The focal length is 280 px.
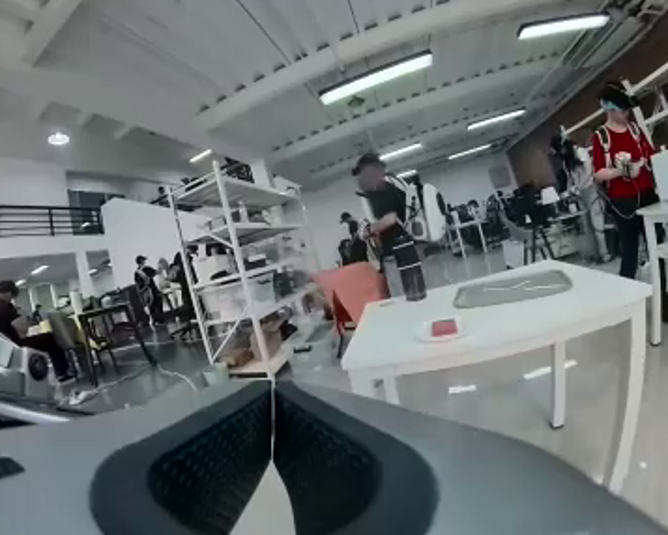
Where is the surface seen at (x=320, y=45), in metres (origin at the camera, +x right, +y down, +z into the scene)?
(-0.044, -2.121, 2.268)

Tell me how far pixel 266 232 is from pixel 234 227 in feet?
3.235

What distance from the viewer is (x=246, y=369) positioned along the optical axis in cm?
234.0

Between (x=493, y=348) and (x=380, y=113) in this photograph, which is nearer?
(x=493, y=348)

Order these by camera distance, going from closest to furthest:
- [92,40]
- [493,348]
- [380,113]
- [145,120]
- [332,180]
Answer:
[493,348], [92,40], [145,120], [380,113], [332,180]

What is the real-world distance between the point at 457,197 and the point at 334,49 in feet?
15.744

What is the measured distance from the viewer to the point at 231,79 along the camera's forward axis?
235.2 cm

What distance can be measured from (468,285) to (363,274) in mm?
1245

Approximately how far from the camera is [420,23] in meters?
2.048

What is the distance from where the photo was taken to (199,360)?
2757 millimetres

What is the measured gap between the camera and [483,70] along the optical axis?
3.520 meters

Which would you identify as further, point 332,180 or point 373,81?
point 332,180

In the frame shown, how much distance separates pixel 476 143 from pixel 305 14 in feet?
15.496

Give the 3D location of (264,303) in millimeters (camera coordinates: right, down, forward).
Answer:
(-603, 329, 2437)

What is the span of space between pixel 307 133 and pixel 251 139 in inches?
37.87

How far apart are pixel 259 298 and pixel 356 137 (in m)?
3.685

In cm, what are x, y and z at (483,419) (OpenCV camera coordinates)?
(79.9, 79.3, 136.7)

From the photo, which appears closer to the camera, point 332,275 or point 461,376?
point 461,376

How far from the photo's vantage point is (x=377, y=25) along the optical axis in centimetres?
215.5

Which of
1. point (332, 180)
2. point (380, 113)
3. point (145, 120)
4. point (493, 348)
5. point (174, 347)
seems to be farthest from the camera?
point (332, 180)

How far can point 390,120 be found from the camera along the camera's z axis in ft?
13.955

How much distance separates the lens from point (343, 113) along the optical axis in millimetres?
3926

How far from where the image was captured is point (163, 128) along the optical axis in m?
2.301
